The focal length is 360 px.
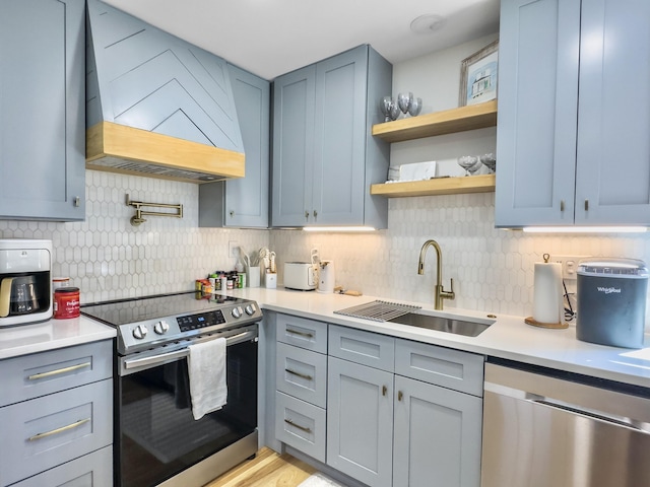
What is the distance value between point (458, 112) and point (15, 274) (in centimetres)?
226

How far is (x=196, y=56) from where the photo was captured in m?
2.18

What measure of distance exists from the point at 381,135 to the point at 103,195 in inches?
67.8

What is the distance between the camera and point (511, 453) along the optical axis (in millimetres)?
1385

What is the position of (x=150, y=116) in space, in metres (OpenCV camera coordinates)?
(-0.89, -0.65, 1.84)

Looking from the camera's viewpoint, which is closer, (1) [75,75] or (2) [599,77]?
(2) [599,77]

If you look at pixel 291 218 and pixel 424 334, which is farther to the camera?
pixel 291 218

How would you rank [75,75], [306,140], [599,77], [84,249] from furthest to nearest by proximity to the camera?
1. [306,140]
2. [84,249]
3. [75,75]
4. [599,77]

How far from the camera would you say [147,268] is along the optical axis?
2377 millimetres

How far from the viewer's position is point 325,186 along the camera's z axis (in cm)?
239

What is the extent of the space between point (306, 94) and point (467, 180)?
4.18ft

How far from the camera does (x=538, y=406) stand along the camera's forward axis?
4.34 ft

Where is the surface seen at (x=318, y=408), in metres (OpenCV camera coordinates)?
(-0.04, 0.91, 2.00)

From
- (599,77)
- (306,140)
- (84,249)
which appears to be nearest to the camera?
(599,77)

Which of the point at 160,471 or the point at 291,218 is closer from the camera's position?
the point at 160,471

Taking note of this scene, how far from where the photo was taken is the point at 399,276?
2.41 m

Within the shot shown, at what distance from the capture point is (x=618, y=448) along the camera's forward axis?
1186mm

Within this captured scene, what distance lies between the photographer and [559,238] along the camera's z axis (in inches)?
71.9

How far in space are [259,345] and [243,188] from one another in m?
1.09

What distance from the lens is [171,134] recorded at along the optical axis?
6.28ft

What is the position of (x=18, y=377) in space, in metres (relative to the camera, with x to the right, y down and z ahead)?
(-1.13, 0.50, 1.33)

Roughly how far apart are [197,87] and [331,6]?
0.90m

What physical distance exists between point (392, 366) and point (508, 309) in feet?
2.56
